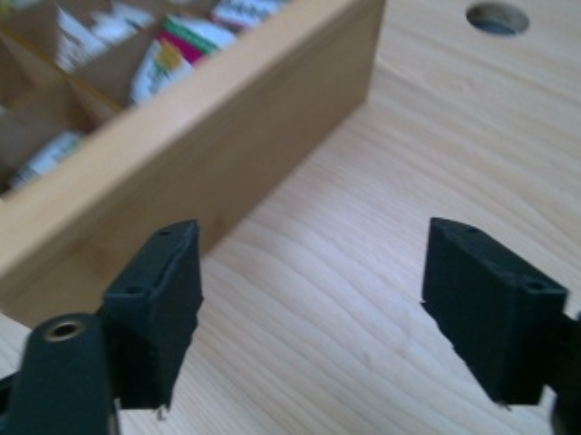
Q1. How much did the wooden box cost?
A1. The photo can't show that.

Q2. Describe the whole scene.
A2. Two dark gripper fingers are held open above a light wooden surface. On the left is a wooden box with compartments holding some small packets, and there is a hole in the surface at the top right.

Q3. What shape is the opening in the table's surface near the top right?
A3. It is round.

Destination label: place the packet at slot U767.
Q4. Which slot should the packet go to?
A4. Slot U767.

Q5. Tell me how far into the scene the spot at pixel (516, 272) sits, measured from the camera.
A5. 72 millimetres.

